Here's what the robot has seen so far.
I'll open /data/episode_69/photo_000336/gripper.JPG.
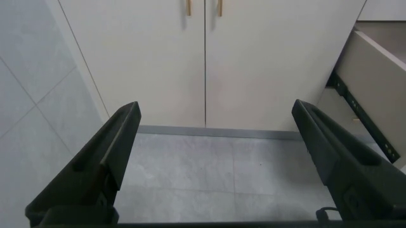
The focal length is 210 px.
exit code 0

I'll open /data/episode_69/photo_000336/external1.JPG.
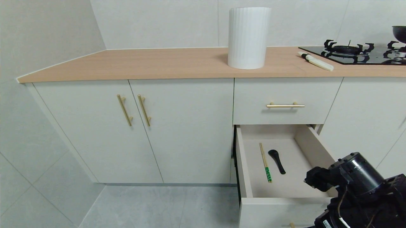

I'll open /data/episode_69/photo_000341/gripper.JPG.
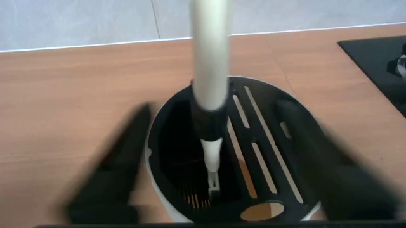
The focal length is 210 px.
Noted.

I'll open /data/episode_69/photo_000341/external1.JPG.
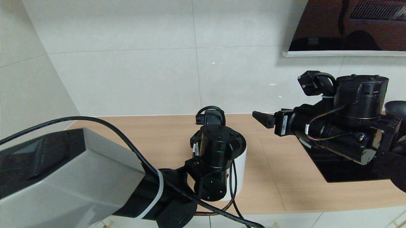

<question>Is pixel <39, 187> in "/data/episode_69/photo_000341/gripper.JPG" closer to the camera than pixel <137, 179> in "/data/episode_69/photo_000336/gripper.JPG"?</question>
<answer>yes</answer>
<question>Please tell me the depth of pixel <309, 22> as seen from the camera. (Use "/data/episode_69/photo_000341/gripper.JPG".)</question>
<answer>about 63.1 centimetres</answer>
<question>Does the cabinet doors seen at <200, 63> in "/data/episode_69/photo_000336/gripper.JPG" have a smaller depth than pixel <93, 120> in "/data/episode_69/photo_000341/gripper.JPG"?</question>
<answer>no</answer>
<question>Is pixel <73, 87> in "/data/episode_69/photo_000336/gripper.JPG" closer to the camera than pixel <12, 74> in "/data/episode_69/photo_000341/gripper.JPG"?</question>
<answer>no</answer>
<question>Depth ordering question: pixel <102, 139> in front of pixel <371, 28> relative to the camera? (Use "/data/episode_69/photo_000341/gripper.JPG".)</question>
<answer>yes</answer>
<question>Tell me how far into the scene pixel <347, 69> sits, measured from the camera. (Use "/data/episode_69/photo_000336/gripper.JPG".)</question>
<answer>about 60.4 centimetres</answer>
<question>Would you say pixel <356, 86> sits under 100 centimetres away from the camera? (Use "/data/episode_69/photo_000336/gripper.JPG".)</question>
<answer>yes</answer>
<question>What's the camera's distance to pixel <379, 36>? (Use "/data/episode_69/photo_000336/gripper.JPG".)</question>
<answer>about 57.2 centimetres</answer>
